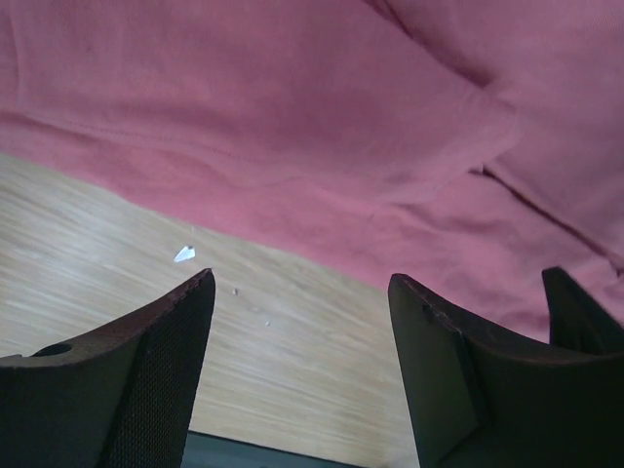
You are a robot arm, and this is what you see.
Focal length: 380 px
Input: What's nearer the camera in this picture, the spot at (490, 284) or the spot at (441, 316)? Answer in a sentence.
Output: That would be the spot at (441, 316).
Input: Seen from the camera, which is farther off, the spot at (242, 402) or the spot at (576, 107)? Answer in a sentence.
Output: The spot at (242, 402) is the farther one.
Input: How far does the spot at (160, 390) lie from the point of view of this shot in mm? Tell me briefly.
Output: 94 mm, roughly.
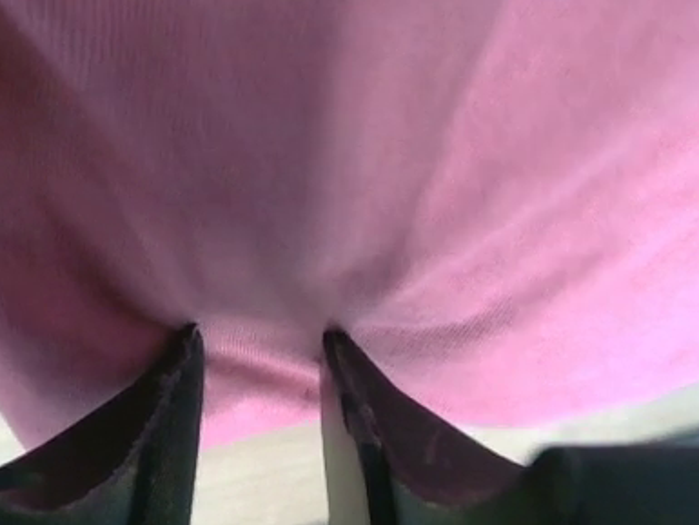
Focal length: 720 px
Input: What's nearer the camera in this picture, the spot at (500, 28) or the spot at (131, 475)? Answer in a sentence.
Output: That would be the spot at (131, 475).
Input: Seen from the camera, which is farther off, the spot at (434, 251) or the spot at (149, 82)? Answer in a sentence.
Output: The spot at (434, 251) is the farther one.
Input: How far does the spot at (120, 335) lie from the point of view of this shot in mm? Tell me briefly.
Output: 136 mm, roughly.
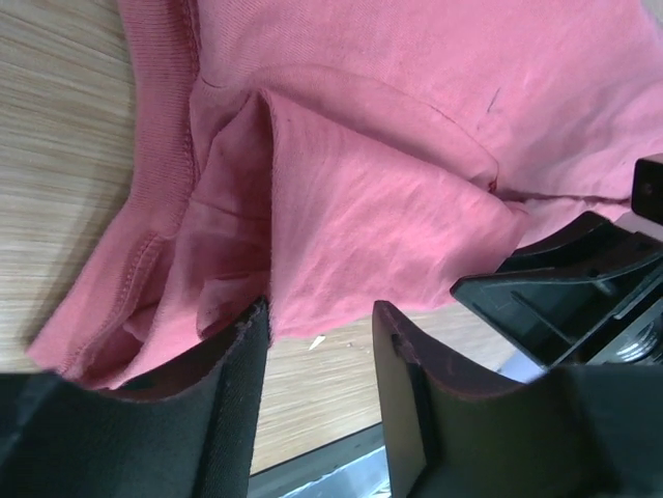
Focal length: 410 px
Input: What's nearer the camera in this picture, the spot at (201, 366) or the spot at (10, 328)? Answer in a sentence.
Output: That would be the spot at (201, 366).
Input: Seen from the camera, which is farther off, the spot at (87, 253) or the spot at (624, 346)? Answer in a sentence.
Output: The spot at (624, 346) is the farther one.
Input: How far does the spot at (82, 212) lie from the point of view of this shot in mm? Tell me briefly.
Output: 133 mm, roughly.
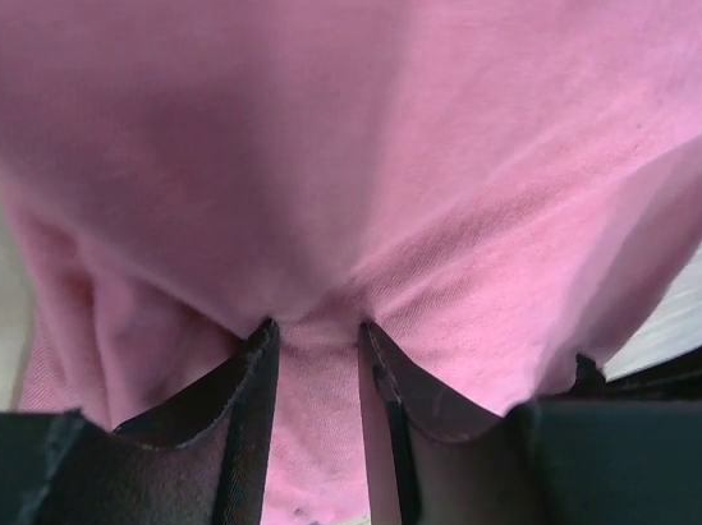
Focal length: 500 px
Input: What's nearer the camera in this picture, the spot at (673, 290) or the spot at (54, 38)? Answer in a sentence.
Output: That would be the spot at (54, 38).
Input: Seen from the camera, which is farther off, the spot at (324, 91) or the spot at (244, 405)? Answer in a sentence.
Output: The spot at (324, 91) is the farther one.
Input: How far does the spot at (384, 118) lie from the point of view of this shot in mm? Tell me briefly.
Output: 118 mm, roughly.
